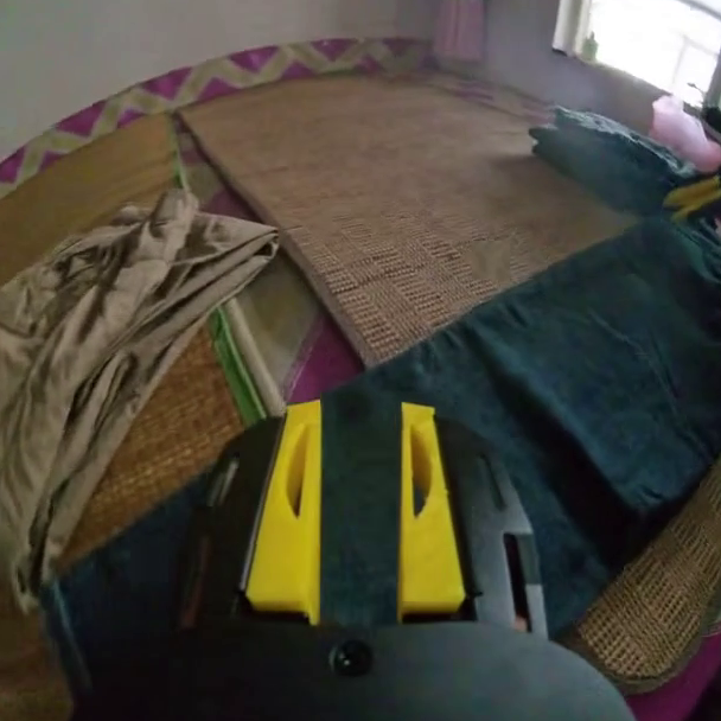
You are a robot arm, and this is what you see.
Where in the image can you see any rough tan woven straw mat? 404,192
